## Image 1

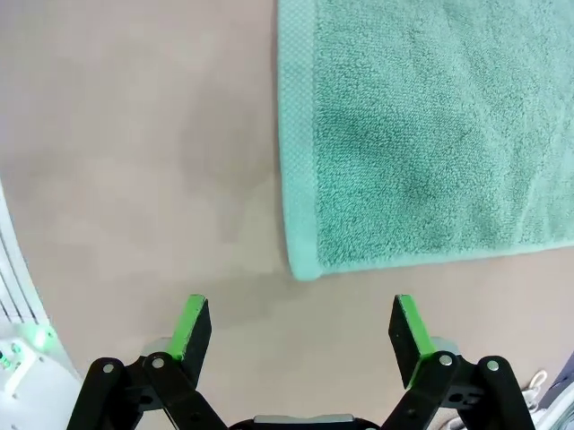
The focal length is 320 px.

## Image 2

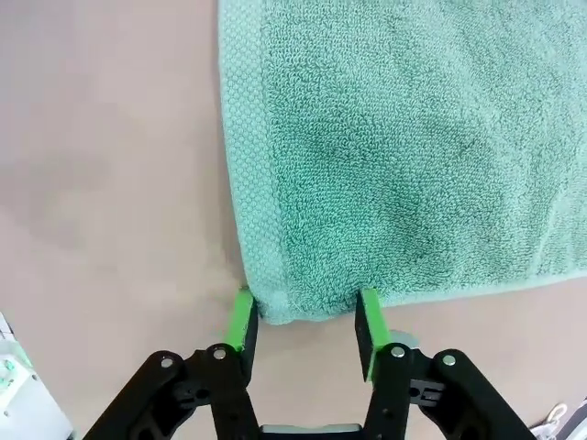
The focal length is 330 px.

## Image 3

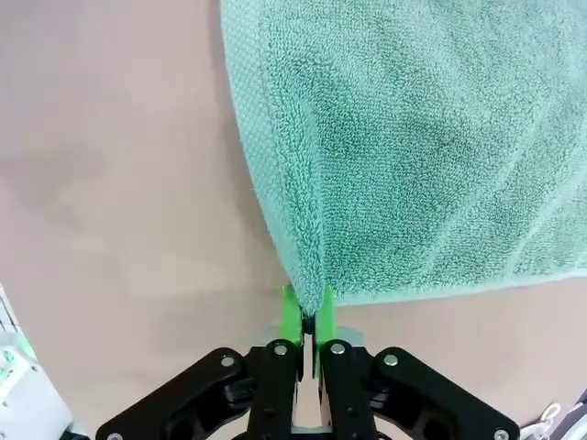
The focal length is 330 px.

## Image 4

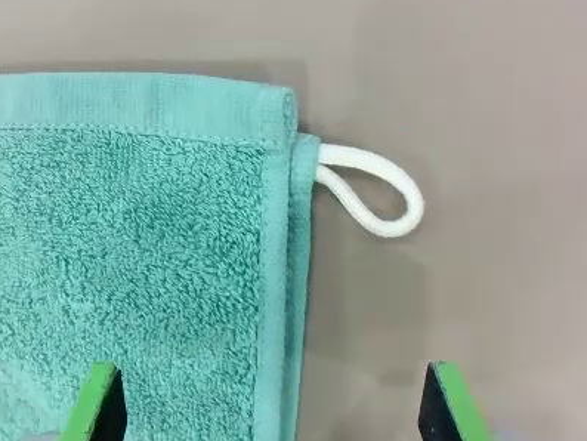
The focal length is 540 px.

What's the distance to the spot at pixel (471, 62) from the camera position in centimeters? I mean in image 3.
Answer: ~12.4 cm.
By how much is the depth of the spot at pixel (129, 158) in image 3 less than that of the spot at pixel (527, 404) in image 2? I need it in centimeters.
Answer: 10.4 cm.
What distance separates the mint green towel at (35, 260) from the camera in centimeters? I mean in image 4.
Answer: ~15.3 cm.
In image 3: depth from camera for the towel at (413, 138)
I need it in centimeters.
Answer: ~13.2 cm.
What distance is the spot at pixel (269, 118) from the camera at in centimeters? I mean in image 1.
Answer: ~14.9 cm.
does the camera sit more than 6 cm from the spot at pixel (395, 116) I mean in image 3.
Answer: Yes.
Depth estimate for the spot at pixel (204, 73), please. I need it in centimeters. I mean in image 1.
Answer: ~13.6 cm.
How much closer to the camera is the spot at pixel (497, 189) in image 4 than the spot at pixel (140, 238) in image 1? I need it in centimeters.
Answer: 2.3 cm.
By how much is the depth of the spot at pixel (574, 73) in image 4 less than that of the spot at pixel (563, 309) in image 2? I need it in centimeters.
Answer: 5.5 cm.
